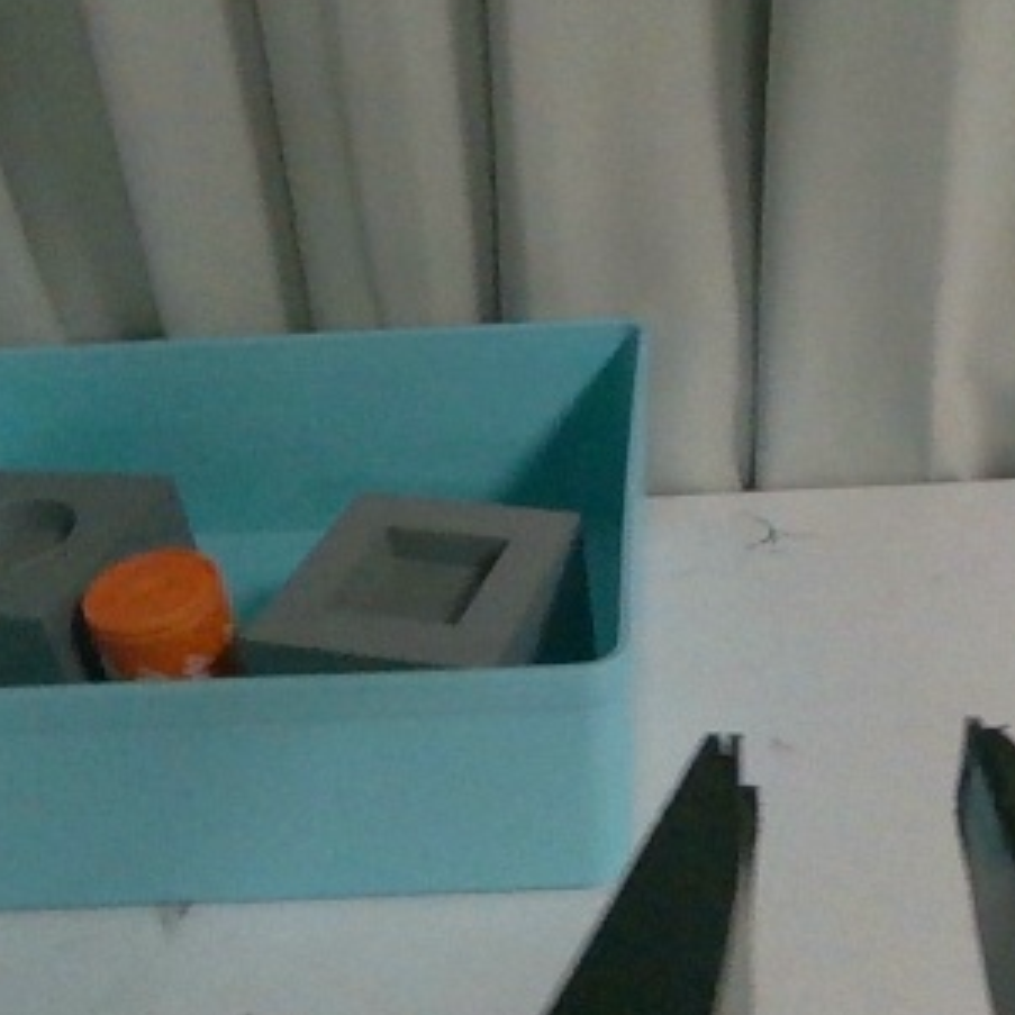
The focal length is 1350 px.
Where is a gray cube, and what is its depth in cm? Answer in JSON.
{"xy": [413, 581], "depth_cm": 48.1}
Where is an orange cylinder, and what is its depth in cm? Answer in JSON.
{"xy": [160, 605], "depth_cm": 45.9}
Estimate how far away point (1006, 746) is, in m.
0.09
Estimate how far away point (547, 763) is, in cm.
41.0
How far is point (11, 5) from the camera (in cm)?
53.9
